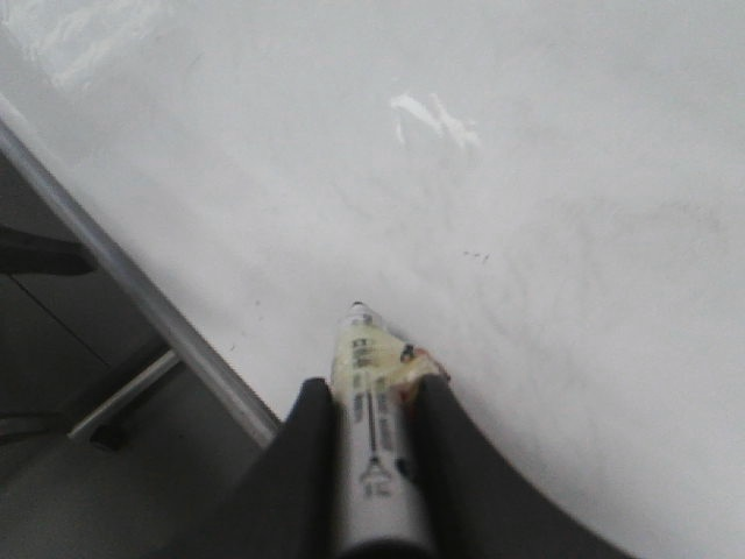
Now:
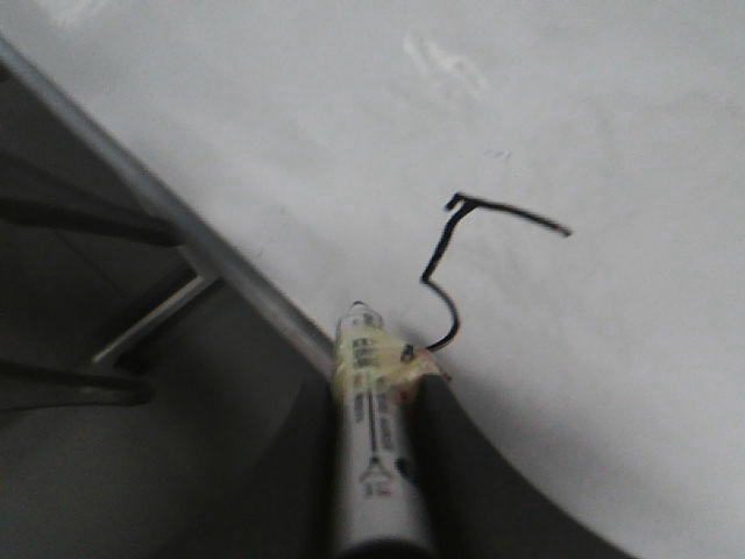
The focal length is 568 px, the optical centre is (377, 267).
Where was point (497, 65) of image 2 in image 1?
[473, 167]
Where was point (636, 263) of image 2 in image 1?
[621, 377]
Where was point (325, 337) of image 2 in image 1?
hidden
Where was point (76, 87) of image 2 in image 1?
[56, 166]
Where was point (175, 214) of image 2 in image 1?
[147, 299]
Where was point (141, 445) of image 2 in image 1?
[113, 523]
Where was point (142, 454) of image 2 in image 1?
[113, 533]
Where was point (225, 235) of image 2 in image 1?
[197, 322]
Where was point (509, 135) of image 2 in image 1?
[486, 236]
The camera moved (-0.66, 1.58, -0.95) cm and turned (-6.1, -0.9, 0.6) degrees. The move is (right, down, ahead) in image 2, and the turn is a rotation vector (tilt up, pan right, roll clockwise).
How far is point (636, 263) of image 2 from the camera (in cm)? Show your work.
In image 1: (621, 377)
Lens distortion: small
With the camera's turn undone = (621, 377) rotated by (6.1, 0.9, -0.6) degrees = (629, 313)
Parallax in y = 313 - 263 = 50 px
Pixels from centre = 313 - 267 = 46 px
Depth = (focal length · move down - pixels from centre · move ahead) / parallax = (568 · 1.58 - 46 · (-0.95)) / 50 = (897.44 - (-43.7)) / 50 = 941.14 / 50 = 18.8 cm
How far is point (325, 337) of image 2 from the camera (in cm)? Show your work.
In image 1: hidden, so can't triangulate
Depth by eye ≈ 29.0 cm
